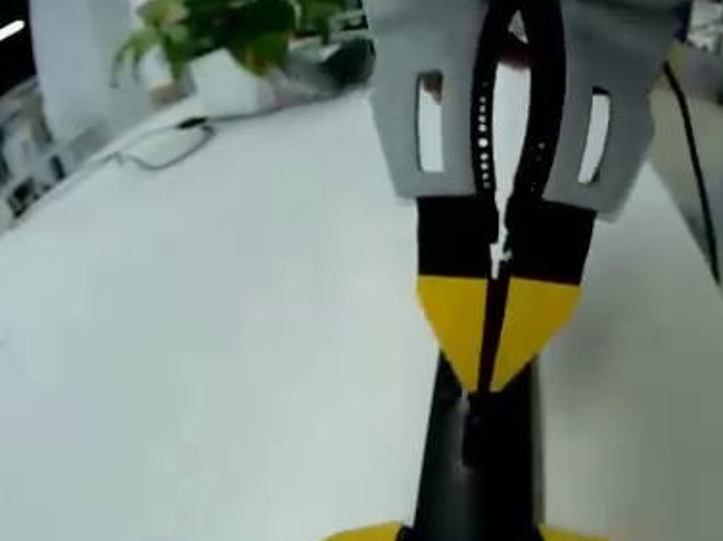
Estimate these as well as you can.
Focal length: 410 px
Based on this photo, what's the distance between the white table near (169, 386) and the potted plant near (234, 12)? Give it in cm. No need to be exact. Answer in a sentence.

Measured in 3D, the distance from the white table near (169, 386) to the potted plant near (234, 12) is 52 cm.

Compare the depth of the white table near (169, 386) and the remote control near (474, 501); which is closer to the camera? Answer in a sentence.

Out of the white table near (169, 386) and the remote control near (474, 501), closest to the camera is the remote control.

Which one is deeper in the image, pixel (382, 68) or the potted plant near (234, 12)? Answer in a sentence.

Of the potted plant near (234, 12) and pixel (382, 68), the camera is farther from the potted plant near (234, 12).

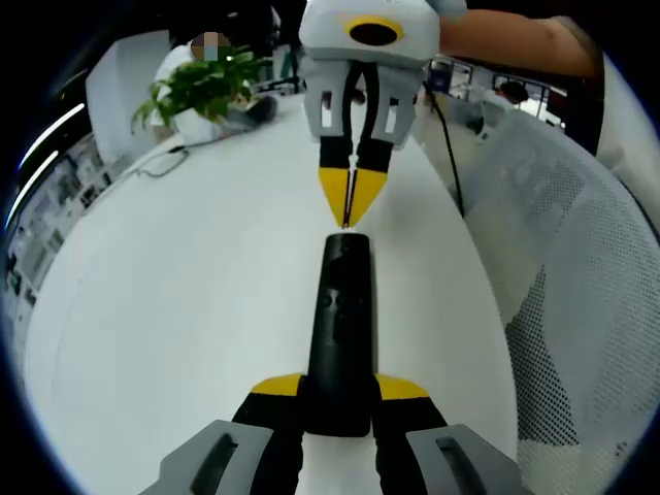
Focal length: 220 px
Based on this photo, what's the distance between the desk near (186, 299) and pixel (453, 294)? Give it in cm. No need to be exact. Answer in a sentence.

Measured in 3D, the distance from the desk near (186, 299) to pixel (453, 294) is 23 cm.

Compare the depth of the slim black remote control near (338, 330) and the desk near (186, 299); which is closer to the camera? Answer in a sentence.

Out of the slim black remote control near (338, 330) and the desk near (186, 299), closest to the camera is the slim black remote control.

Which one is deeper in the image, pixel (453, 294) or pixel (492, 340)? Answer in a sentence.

Of pixel (492, 340) and pixel (453, 294), the camera is farther from pixel (453, 294).

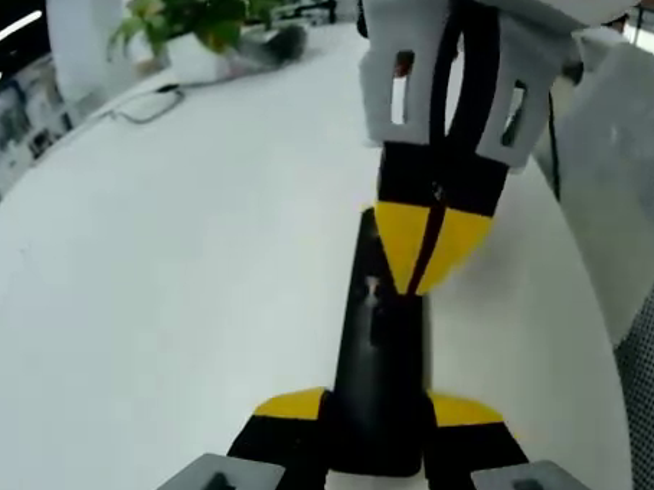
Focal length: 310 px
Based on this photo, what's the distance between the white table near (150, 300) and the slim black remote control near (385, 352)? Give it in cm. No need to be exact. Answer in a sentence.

Measured in 3D, the distance from the white table near (150, 300) to the slim black remote control near (385, 352) is 15 cm.

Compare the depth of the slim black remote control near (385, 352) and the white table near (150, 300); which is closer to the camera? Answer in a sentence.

Out of the slim black remote control near (385, 352) and the white table near (150, 300), closest to the camera is the slim black remote control.

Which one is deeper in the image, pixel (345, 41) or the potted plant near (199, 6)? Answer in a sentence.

Of the potted plant near (199, 6) and pixel (345, 41), the camera is farther from pixel (345, 41).

